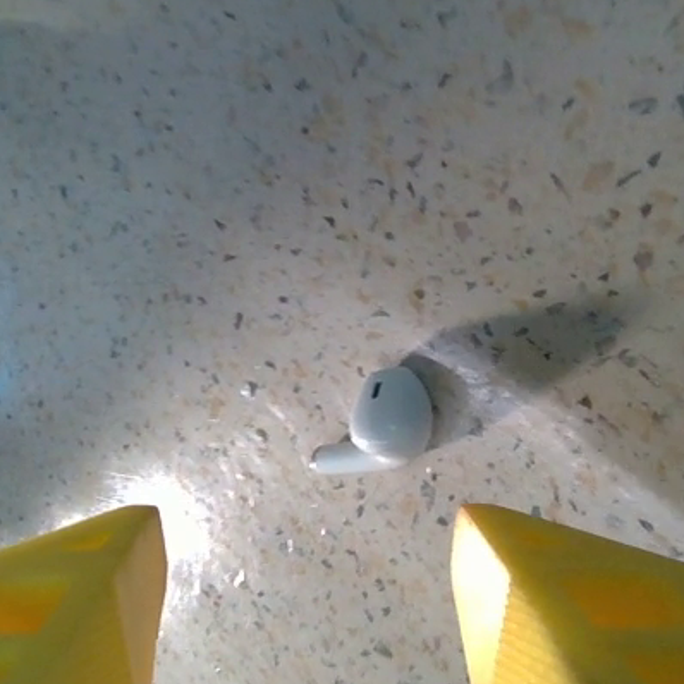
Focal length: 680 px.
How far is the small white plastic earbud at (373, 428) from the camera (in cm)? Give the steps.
Physical size ≈ 1.3 cm
Edges: (353, 413), (412, 457)
Size in pixels = √((412 - 353)² + (457 - 413)²) = 74 px
Distance from the camera = focal length × physical size / size in pixels = 680 × 1.3 / 74 = 11.9 cm
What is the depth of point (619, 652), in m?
0.06
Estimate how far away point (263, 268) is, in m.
0.14
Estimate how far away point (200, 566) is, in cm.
18.0
